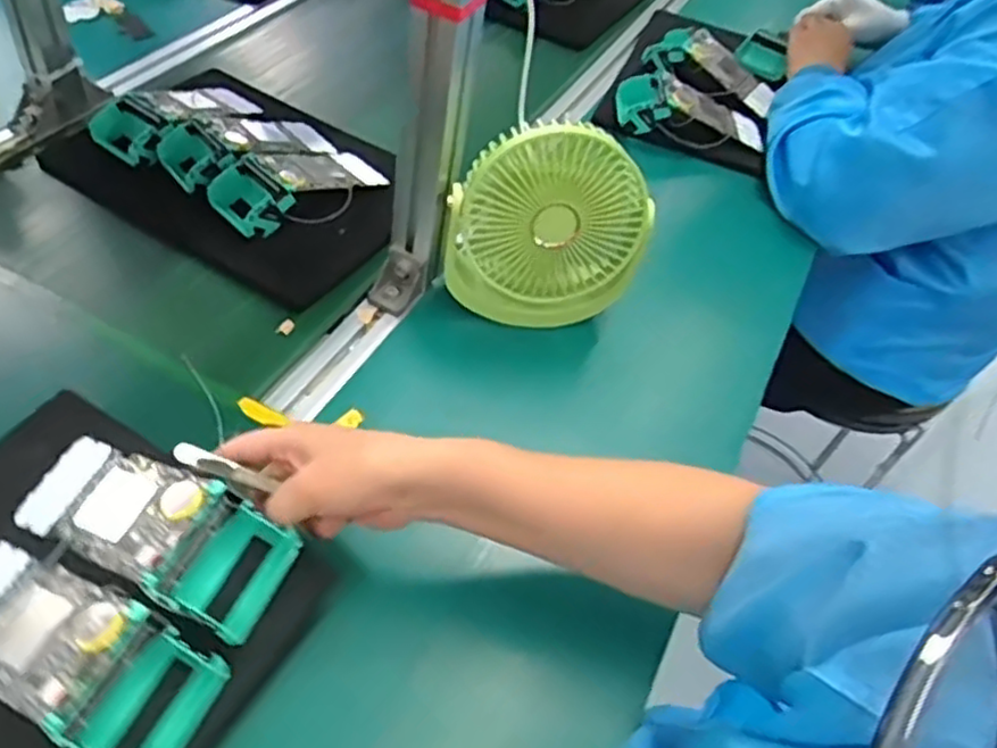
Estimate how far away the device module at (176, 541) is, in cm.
45.3
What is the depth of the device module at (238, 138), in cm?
77.1
